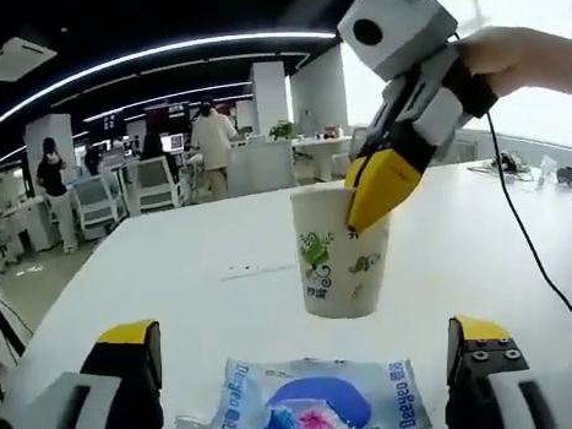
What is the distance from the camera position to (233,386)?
23.6cm

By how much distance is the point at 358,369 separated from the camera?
250 millimetres

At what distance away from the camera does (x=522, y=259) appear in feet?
1.207

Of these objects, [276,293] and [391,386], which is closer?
[391,386]

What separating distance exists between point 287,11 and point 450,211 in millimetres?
3937

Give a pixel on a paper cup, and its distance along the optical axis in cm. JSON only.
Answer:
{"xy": [341, 255], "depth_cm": 14.9}

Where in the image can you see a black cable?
(530, 245)

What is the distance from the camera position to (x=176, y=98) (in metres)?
5.292

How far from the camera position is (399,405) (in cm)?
18.9

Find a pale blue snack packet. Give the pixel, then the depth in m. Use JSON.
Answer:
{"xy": [327, 398], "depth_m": 0.219}

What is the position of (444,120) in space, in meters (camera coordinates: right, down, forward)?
(0.088, -0.052, 0.118)

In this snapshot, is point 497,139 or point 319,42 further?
point 319,42

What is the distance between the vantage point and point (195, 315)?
0.394 m

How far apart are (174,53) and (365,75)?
3644mm

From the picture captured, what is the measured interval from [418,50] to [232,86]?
646.0 cm

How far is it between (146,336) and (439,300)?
0.404 meters

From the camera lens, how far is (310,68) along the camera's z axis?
545.1 cm

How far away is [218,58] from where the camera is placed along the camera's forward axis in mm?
4707

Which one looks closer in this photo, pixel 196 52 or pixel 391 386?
pixel 391 386

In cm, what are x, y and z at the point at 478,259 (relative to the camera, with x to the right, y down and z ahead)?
(39.1, 9.5, 41.7)
